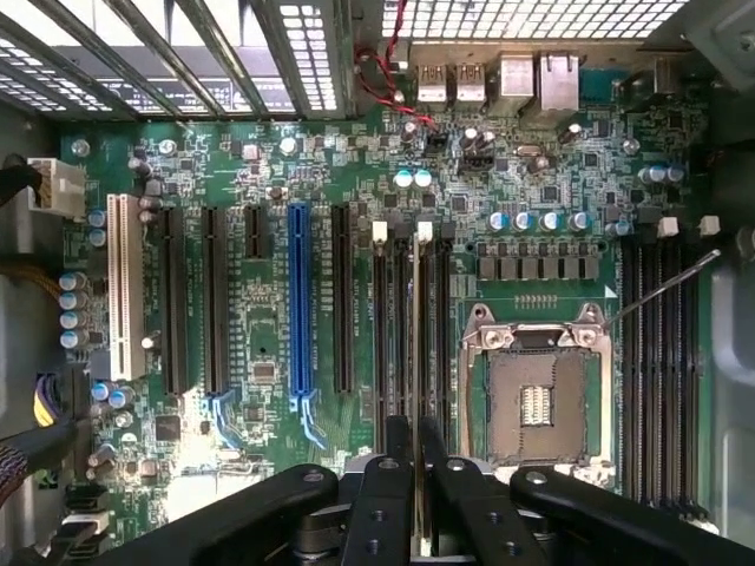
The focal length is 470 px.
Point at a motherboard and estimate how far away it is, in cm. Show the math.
Pixel: (287, 285)
Opposite edges: (66, 326), (704, 282)
Size in the image = sqrt((704 - 66)^2 + (326 - 282)^2) = 640 px
Physical size ≈ 31.3 cm
Depth = focal length * physical size / size in the image = 470 * 31.3 / 640 = 23.0 cm
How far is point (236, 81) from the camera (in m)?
0.183
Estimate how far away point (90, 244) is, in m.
0.223
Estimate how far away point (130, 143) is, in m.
0.225
